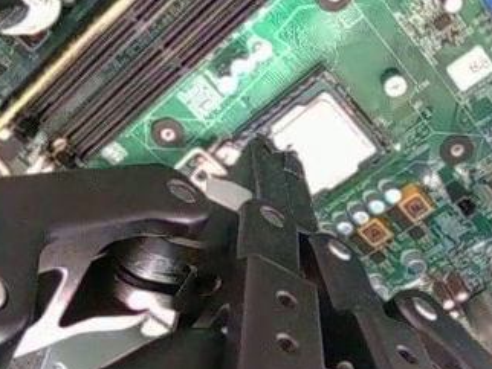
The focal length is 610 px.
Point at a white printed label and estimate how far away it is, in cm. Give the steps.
Pixel: (472, 66)
Edges: (454, 80), (488, 57)
Size in pixels = sqrt((488 - 454)^2 + (80 - 57)^2) = 41 px
Actual size: about 1.3 cm
Depth = focal length * actual size / size in pixels = 610 * 1.3 / 41 = 19.3 cm
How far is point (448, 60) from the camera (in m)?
0.201
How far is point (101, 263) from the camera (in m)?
0.111
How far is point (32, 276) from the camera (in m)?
0.080
